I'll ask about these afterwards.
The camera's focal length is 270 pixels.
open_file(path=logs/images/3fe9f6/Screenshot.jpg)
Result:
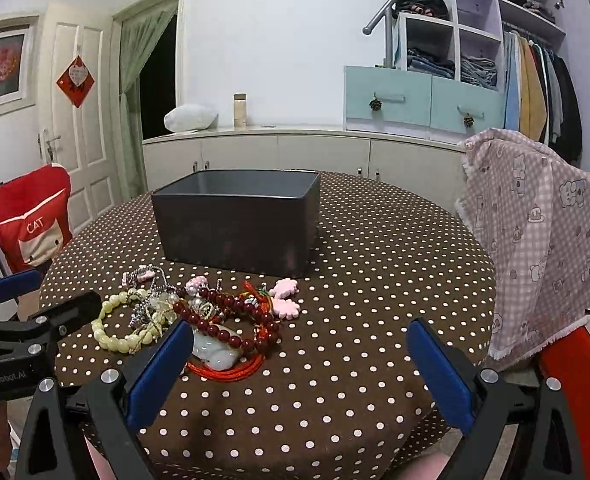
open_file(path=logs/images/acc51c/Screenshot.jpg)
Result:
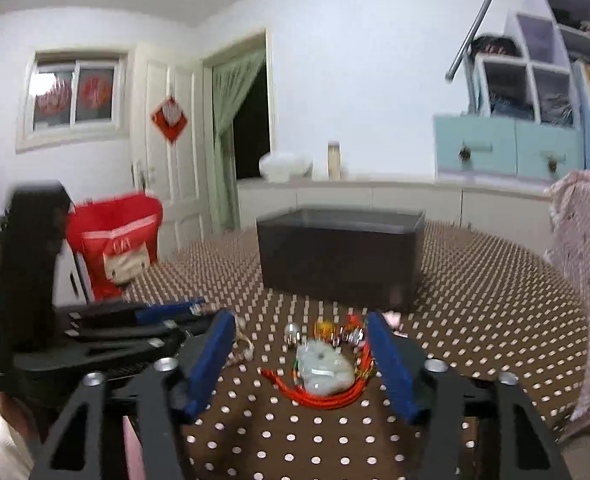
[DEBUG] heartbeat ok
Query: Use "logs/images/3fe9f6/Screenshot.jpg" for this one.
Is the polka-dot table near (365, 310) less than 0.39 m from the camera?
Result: yes
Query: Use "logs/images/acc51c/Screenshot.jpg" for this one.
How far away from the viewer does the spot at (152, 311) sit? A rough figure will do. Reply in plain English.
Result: The distance from the camera to the spot at (152, 311) comes out to 0.17 m.
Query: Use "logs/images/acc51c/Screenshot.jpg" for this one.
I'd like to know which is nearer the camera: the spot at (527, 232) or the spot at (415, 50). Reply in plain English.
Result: Depth-wise, of the spot at (527, 232) and the spot at (415, 50), the nearer is the spot at (527, 232).
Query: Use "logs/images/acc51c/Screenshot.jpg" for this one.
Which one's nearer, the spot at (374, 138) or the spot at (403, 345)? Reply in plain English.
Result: Depth-wise, of the spot at (374, 138) and the spot at (403, 345), the nearer is the spot at (403, 345).
